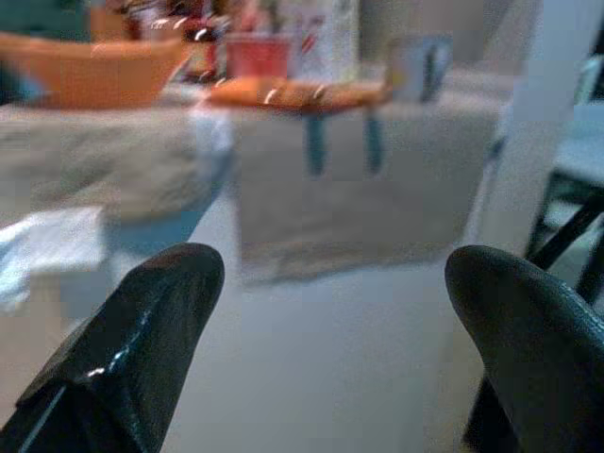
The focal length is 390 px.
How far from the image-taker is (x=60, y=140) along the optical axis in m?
0.329

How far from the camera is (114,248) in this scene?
1.331 ft

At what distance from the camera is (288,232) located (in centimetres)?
46.5

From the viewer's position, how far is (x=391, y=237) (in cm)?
51.2

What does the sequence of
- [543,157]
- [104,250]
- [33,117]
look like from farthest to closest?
[543,157] > [104,250] > [33,117]

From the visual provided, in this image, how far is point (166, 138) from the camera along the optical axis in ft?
1.183

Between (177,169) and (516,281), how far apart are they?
349mm

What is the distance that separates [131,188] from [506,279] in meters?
0.359

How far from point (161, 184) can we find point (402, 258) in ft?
1.086

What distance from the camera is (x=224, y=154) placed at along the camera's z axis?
15.49 inches

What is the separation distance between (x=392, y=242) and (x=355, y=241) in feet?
0.180

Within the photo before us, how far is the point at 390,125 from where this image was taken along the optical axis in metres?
0.434

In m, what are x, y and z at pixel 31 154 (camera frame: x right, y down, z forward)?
(-0.231, -0.063, 0.324)

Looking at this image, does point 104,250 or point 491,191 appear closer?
point 104,250

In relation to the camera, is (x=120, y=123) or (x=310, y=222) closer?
(x=120, y=123)

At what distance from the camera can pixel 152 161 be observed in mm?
365

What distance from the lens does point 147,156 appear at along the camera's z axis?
1.184 ft

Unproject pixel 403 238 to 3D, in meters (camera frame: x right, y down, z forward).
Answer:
(0.133, 0.014, 0.520)

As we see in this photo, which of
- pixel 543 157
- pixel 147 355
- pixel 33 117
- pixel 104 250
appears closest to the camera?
pixel 147 355

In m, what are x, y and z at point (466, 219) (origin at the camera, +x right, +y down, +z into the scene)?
(0.226, -0.012, 0.536)

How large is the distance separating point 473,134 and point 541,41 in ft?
0.413

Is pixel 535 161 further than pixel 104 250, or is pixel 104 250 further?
pixel 535 161
